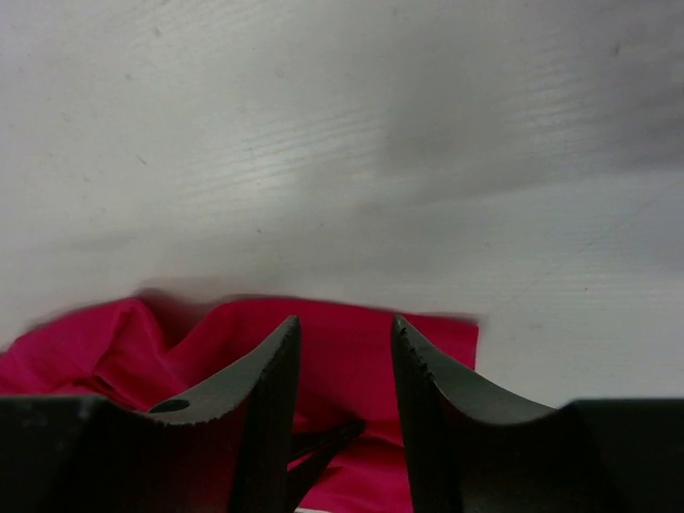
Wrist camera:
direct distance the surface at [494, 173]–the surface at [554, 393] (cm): 14.3
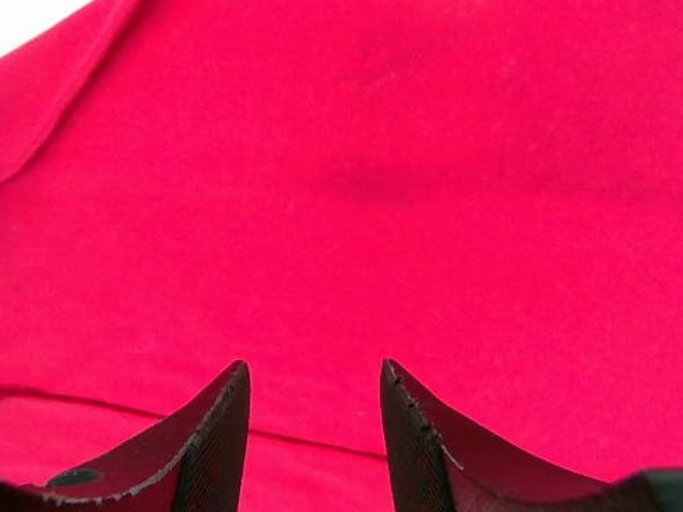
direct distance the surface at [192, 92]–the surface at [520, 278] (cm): 15.7
